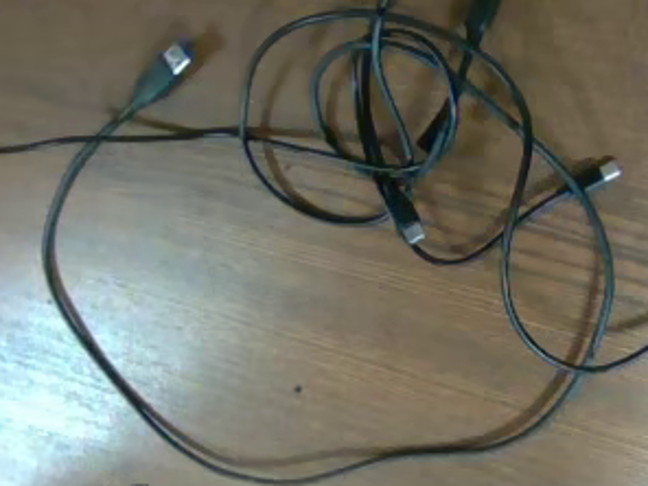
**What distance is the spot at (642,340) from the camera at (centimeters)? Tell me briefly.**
The spot at (642,340) has a depth from the camera of 30.8 cm.

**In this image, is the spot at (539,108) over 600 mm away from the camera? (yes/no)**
No.

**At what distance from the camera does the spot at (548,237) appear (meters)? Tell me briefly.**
The distance from the camera to the spot at (548,237) is 0.316 m.

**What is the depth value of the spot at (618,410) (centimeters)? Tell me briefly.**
The z-distance from the camera to the spot at (618,410) is 31.9 cm.

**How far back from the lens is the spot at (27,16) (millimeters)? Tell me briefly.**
In this image, the depth of the spot at (27,16) is roughly 407 mm.

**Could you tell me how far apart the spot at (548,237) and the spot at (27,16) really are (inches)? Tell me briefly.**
The distance from the spot at (548,237) to the spot at (27,16) is 11.8 in.

